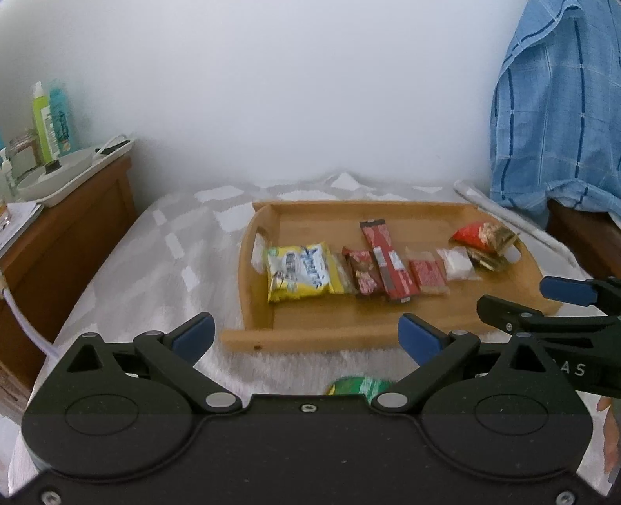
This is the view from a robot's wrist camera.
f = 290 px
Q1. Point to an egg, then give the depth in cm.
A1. I can't tell, because I don't see any egg.

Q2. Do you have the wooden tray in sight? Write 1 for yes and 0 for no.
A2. 1

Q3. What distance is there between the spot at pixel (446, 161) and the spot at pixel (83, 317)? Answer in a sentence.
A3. The estimated distance from the spot at pixel (83, 317) to the spot at pixel (446, 161) is 74.2 centimetres.

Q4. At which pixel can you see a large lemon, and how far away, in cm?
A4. The camera can't see the large lemon from here.

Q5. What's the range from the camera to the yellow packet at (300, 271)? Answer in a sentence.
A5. Along the camera's viewing axis, the yellow packet at (300, 271) is 29.3 centimetres out.

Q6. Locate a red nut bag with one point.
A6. (482, 234)

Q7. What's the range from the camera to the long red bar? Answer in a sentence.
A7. The long red bar has a depth from the camera of 32.3 centimetres.

